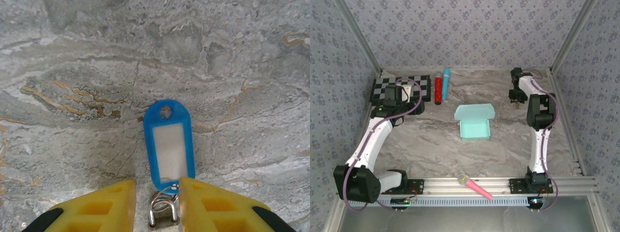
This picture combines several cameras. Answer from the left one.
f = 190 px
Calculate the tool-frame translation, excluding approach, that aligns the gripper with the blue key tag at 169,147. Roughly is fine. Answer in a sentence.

The move is 6 mm to the right and 18 mm up.

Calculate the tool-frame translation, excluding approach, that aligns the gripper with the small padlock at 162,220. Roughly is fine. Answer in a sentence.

The move is 3 mm to the right and 26 mm down.

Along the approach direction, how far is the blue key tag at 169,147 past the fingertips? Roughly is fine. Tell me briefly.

The blue key tag at 169,147: 9 mm.

